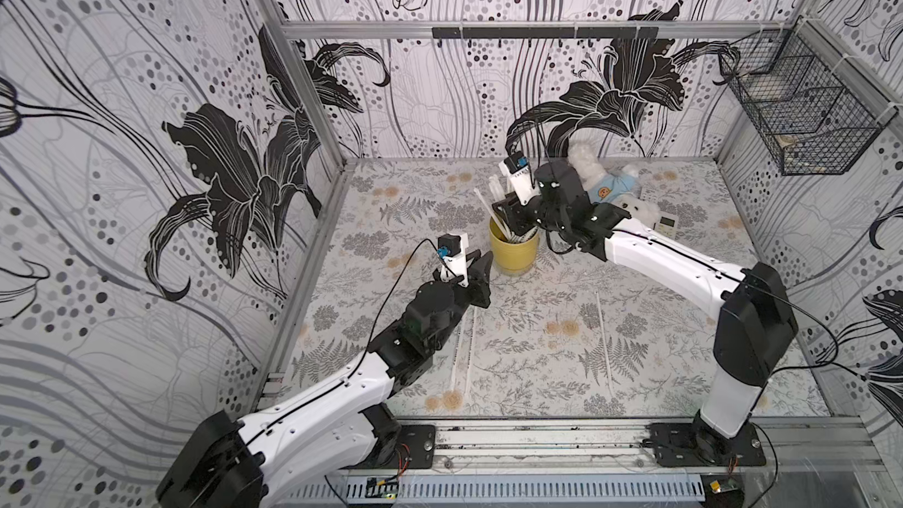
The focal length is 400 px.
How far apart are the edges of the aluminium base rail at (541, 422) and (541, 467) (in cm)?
7.2
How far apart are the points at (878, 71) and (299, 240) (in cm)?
133.0
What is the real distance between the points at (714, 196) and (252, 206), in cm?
117.1
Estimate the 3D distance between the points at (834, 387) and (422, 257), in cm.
95.4
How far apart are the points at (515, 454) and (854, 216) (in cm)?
80.7
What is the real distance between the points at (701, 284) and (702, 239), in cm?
62.0
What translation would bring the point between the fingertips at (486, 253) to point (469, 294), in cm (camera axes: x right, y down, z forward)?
-2.4, 5.7, -9.4
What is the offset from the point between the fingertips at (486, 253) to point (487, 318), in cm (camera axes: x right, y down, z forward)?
-0.4, 16.6, 13.2
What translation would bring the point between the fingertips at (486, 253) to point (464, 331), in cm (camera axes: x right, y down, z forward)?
-5.5, 19.0, 11.0
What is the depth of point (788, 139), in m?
0.86
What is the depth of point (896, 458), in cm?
70.9
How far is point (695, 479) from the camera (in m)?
0.72
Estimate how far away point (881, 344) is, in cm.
73.5
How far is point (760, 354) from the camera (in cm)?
46.5
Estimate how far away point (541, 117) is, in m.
1.17
